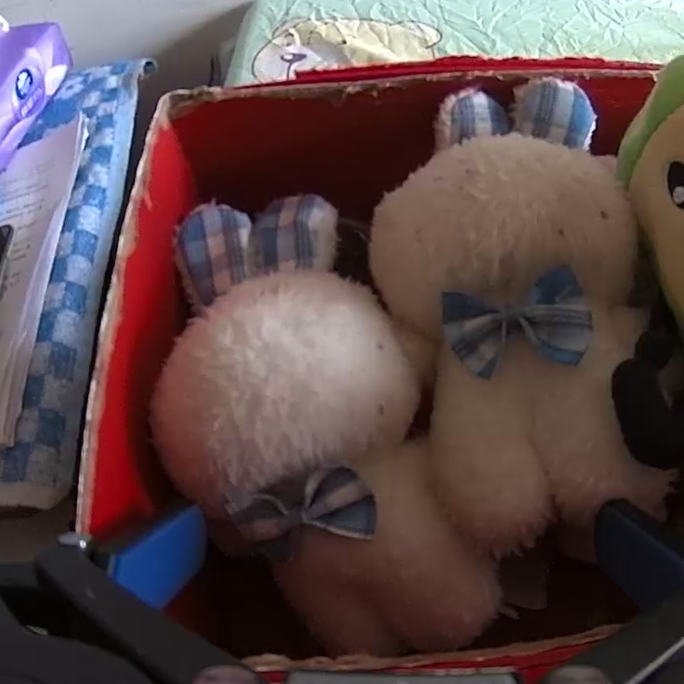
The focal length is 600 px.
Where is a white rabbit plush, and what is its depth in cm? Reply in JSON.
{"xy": [285, 396], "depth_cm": 14.2}
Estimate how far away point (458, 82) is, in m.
0.202
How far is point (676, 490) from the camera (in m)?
0.166
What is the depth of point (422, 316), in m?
0.165
